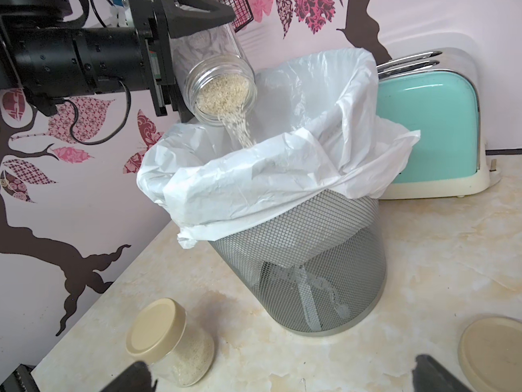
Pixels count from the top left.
### Would the loose beige lid at [508, 361] have to move leftward in the picture to reach its centre?
(a) yes (b) no
(a) yes

### To group a napkin with the loose beige lid at [508, 361], which side of the photo, left or right, should it be placed on?
(a) left (b) right
(b) right

